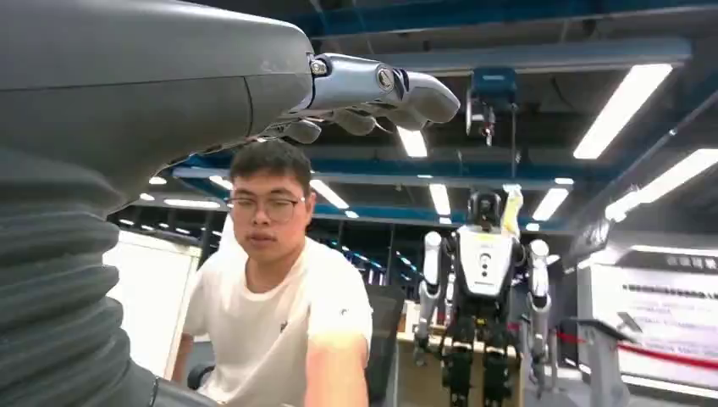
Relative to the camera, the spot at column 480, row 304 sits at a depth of 1.62 m.
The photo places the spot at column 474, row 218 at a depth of 1.81 m.
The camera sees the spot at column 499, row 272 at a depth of 1.58 m.
